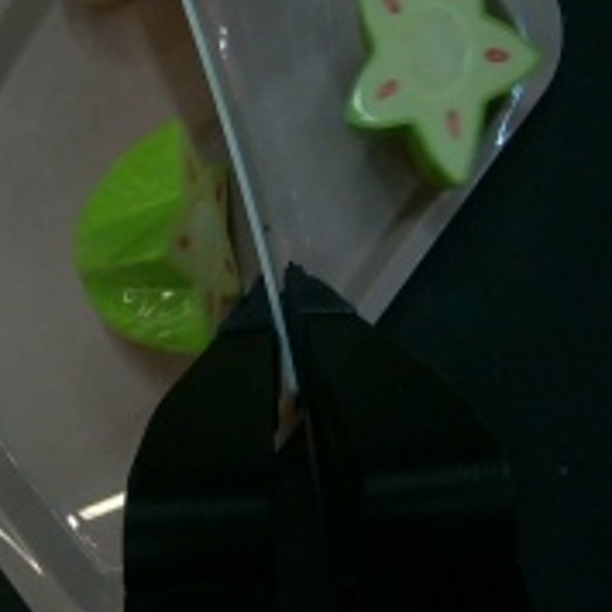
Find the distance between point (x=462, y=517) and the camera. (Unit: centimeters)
7.5 cm.

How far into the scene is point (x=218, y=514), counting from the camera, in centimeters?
7.2 cm.

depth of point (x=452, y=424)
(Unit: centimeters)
8.3 cm.

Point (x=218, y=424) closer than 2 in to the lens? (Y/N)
N.

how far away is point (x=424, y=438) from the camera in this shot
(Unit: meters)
0.081 m.

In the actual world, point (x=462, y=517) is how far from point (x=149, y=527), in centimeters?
4.2 cm.

